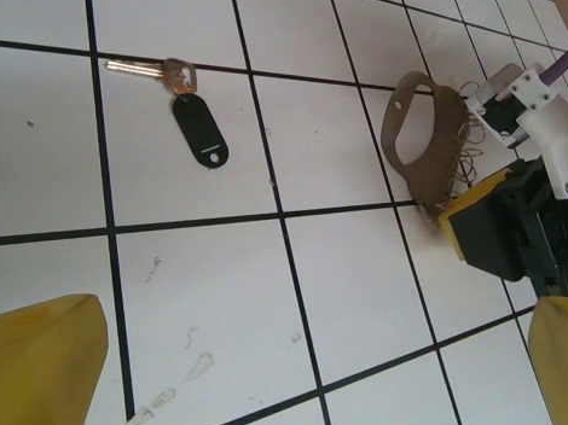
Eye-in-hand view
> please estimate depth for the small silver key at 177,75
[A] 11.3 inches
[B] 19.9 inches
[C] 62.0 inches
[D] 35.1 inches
A
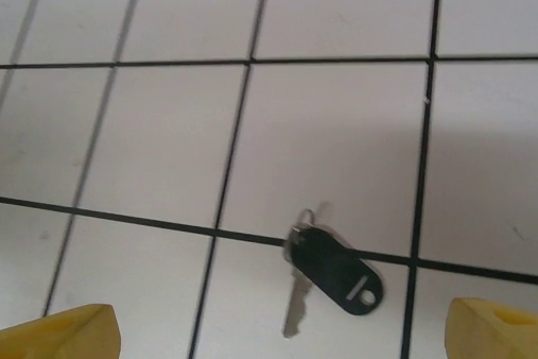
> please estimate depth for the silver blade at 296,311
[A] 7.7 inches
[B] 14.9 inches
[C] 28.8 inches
A
